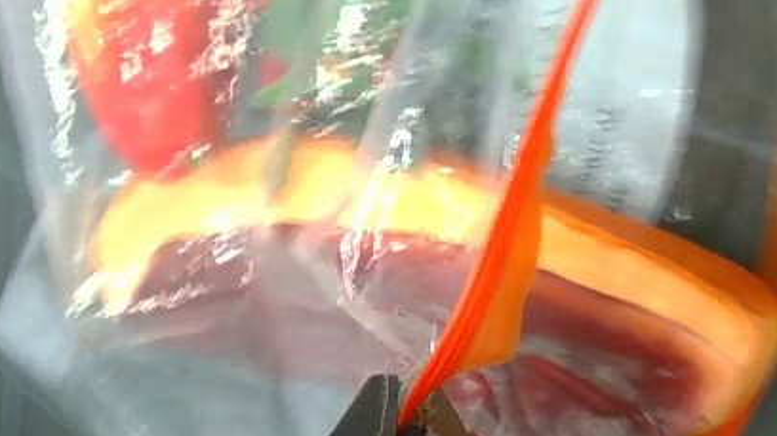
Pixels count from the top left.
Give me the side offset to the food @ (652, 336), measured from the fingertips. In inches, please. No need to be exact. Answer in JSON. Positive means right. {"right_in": 2}
